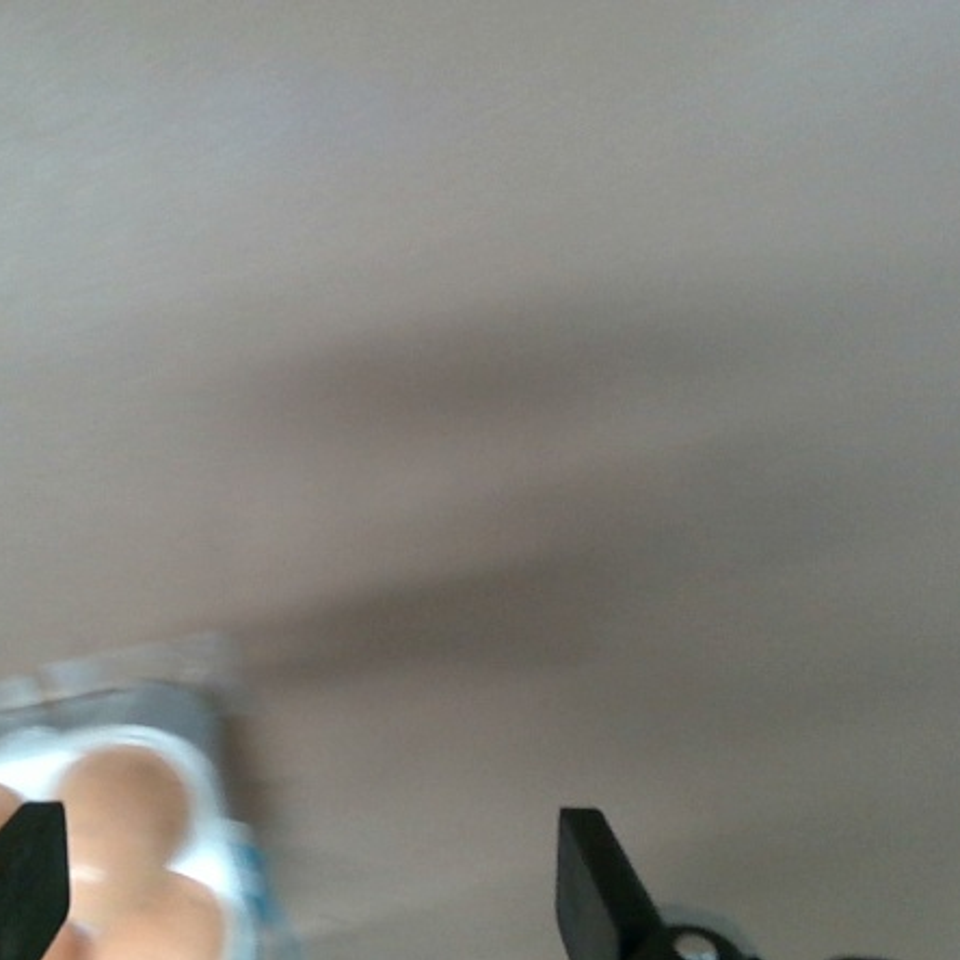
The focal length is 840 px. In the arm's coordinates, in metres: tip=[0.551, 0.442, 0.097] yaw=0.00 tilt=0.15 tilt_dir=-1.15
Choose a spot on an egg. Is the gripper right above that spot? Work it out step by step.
Egg: at (122, 794)
Spot straight below the gripper: (316, 628)
Offset right in the image: about -0.054 m
Offset up in the image: about -0.031 m
Image right, in the arm's axes = (cos(yaw), sin(yaw)) = (cos(0.00), sin(0.00)) = (1.000, 0.000)
Image up, in the arm's axes = (-sin(yaw), cos(yaw)) = (0.000, 1.000)
Move = offset right * image right + offset up * image up = -0.054 * (1.000, 0.000) + (-0.031) * (0.000, 1.000) = (-0.054, -0.031) m
Goal = tip + move = (0.551, 0.442) + (-0.054, -0.031) = (0.497, 0.411) m
Length of the move = sqrt((-0.054)^2 + (-0.031)^2) = 0.062 m
Lined up (within 0.02 m)? 0.062 >= 0.02, so no
